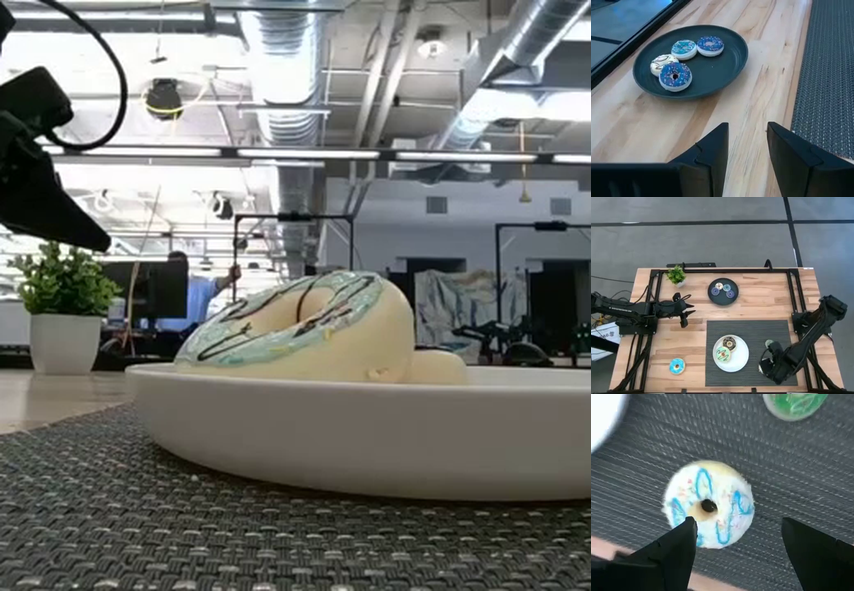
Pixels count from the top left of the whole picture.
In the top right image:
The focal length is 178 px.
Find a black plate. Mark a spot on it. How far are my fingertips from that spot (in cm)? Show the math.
Where the fingertips would meet: at (749, 131), depth ≈ 11.0 cm
Black plate: at (727, 63), depth ≈ 31.1 cm
Ahead = object depth - fingertip depth = 31.1 - 11.0 = 20.1 cm
Right of the fingertips ≈ -2.1 cm
Down from the fingertips ≈ -8.5 cm
Total distance = sqrt(ahead^2 + right^2 + down^2) = sqrt(20.1^2 + (-2.1)^2 + (-8.5)^2) = 21.9 cm
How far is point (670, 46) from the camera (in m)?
0.350
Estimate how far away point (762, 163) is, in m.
0.202
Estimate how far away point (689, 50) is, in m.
0.318
